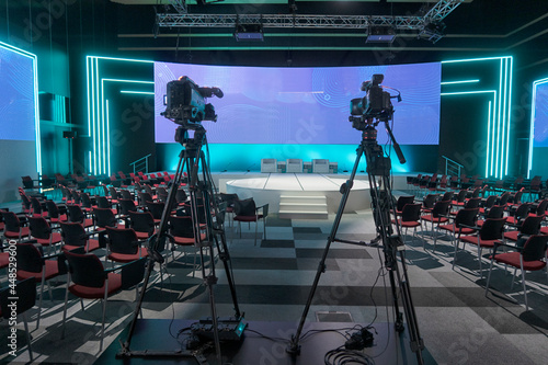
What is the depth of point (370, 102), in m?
2.20
